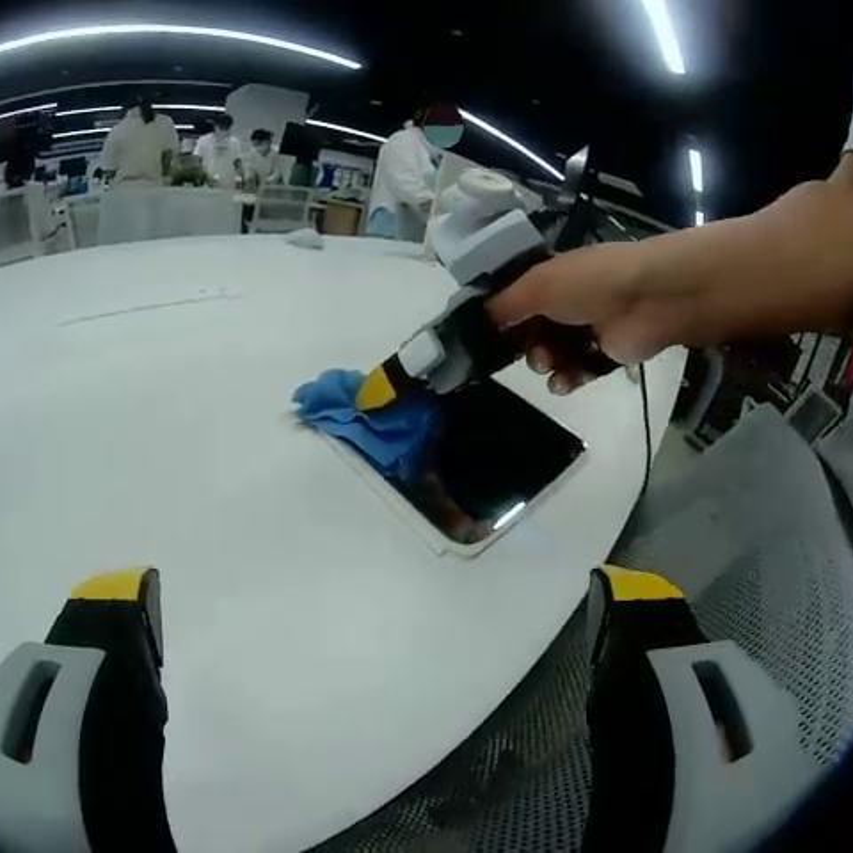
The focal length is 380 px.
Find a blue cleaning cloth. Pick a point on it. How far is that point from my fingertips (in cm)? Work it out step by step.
Where the fingertips would meet: pixel (364, 570), depth ~ 12.4 cm
Blue cleaning cloth: pixel (393, 434), depth ~ 29.1 cm
Ahead = object depth - fingertip depth = 29.1 - 12.4 = 16.7 cm
Right of the fingertips ~ 1.9 cm
Down from the fingertips ~ -4.2 cm
Total distance = sqrt(ahead**2 + right**2 + down**2) = sqrt(16.7**2 + 1.9**2 + (-4.2)**2) = 17.3 cm
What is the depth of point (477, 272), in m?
0.218
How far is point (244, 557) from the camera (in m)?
0.201
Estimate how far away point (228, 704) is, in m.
0.129
